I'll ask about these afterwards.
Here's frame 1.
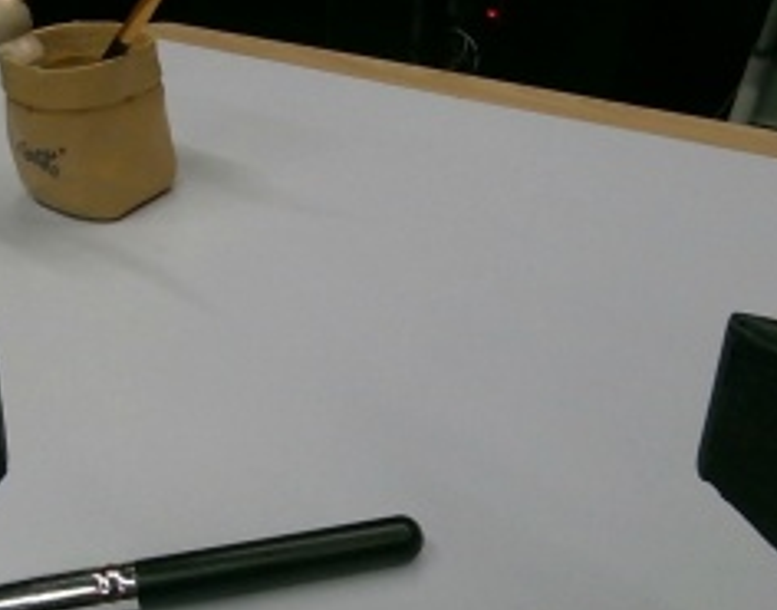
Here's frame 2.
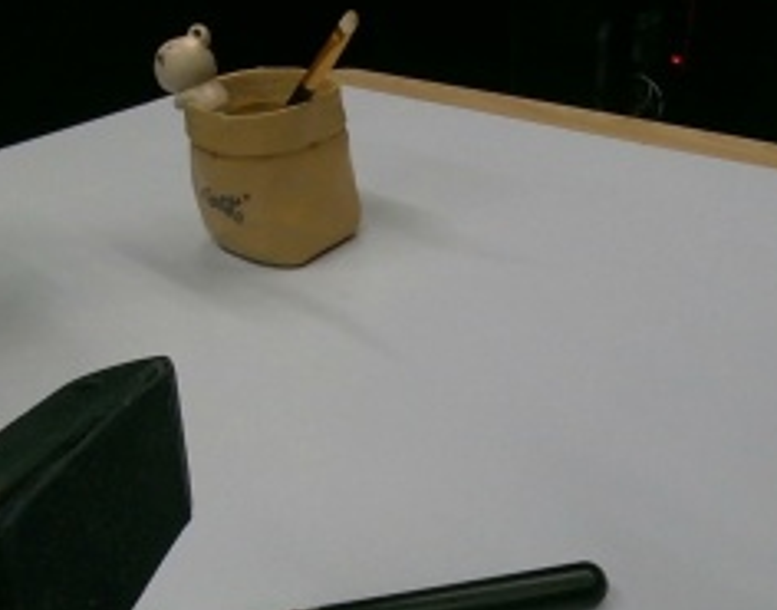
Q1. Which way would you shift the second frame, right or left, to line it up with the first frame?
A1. Left

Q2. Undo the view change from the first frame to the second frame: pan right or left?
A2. Right

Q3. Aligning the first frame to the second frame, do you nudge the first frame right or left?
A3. Right

